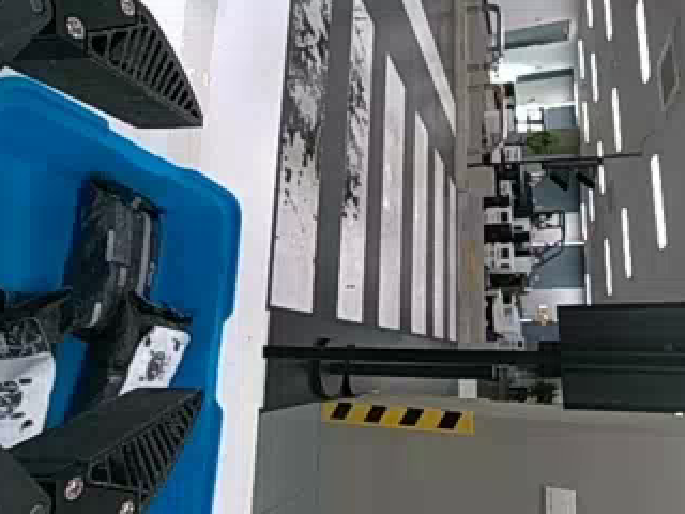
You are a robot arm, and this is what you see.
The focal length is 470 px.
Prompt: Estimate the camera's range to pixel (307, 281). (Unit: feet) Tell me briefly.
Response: It's about 7.9 ft away.

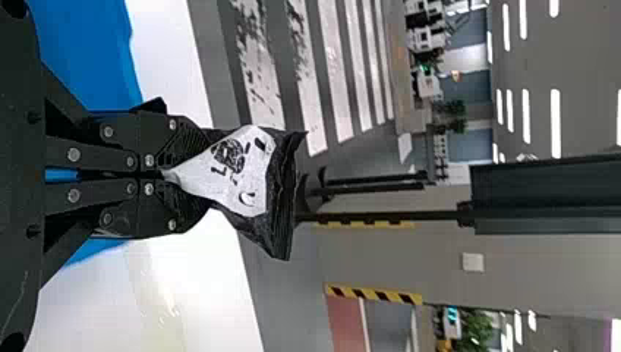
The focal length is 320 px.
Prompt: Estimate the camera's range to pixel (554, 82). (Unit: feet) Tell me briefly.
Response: It's about 16.8 ft away.

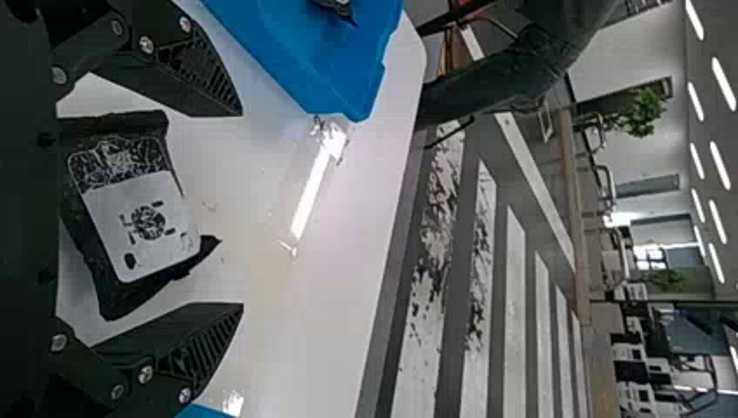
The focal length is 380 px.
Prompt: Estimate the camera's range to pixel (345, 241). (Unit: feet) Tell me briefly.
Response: It's about 1.6 ft away.

